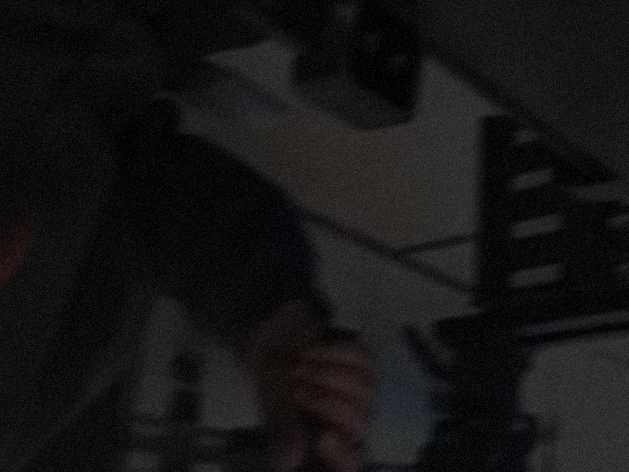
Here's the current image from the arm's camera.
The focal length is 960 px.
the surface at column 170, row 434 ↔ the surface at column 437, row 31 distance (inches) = 156
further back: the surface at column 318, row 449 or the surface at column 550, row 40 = surface at column 318, row 449
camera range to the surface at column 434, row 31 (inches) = 16
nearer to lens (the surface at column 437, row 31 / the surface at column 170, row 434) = surface at column 437, row 31
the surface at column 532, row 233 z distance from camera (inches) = 32
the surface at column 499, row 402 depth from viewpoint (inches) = 32
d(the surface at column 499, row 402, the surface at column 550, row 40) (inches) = 19
